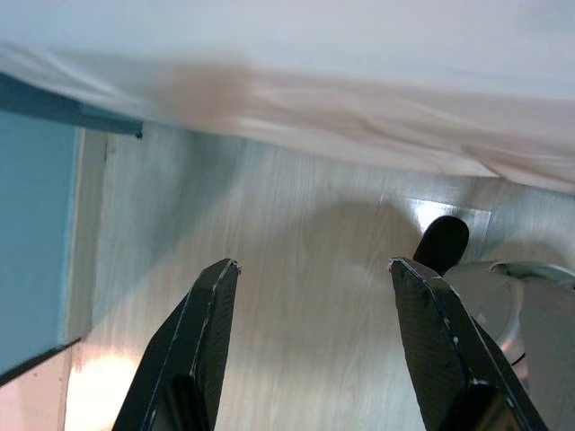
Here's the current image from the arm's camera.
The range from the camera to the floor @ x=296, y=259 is 65.4 centimeters.
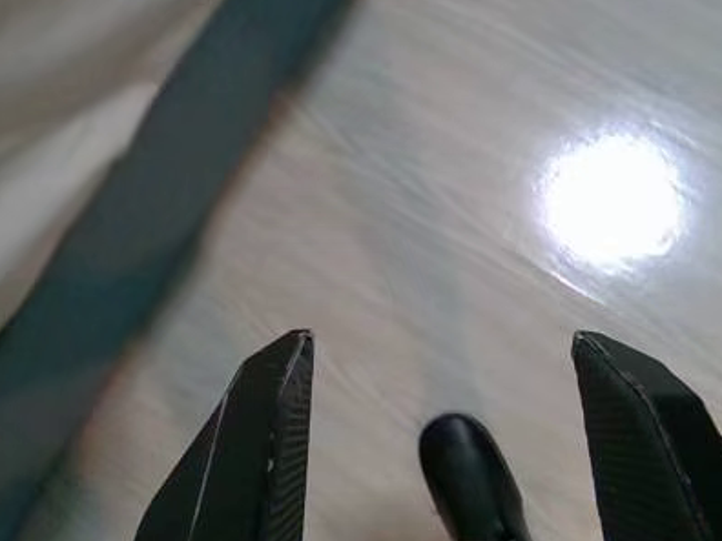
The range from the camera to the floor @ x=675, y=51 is 62.8 centimeters.
